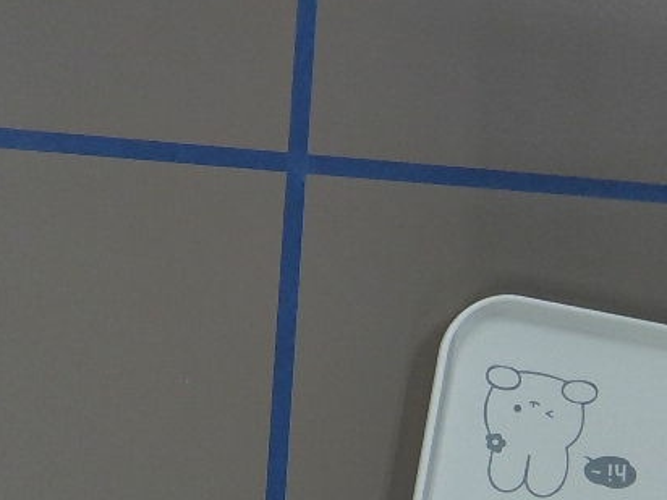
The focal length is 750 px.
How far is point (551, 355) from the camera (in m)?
0.39
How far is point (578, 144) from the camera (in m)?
0.39
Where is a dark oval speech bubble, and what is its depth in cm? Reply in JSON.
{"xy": [611, 471], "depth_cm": 38.9}
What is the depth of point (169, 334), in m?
0.37
